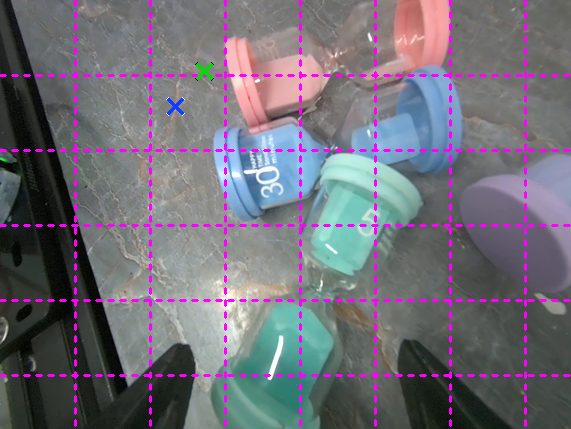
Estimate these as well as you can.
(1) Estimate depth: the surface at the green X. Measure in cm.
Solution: 17.9 cm
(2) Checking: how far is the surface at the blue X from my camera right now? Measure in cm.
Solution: 17.6 cm
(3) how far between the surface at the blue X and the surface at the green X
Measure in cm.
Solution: 3.1 cm
